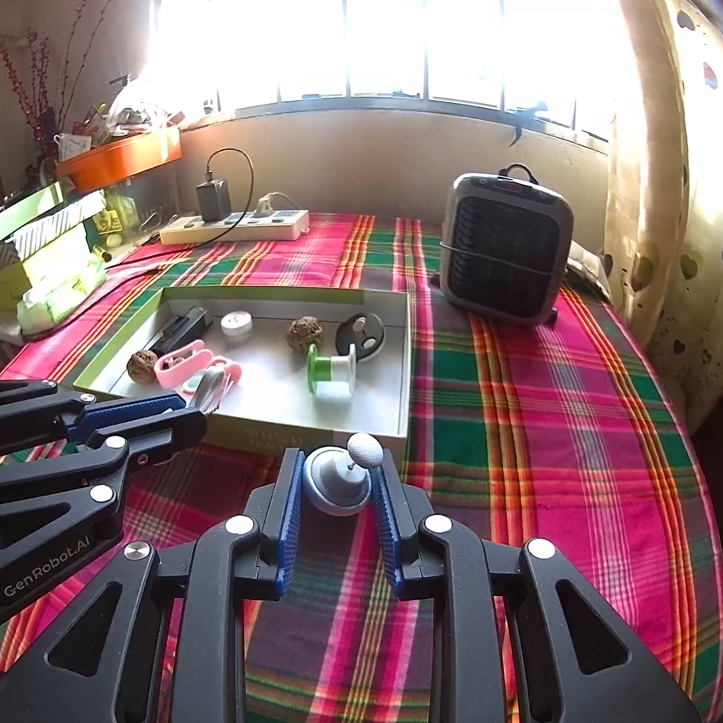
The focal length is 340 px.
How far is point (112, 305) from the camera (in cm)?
36.0
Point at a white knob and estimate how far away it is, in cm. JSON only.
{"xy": [362, 447], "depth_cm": 10.1}
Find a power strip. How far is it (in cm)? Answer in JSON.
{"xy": [285, 224], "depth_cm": 45.1}
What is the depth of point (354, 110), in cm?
47.7
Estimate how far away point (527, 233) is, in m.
0.231
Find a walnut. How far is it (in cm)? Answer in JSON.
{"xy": [303, 332], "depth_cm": 25.3}
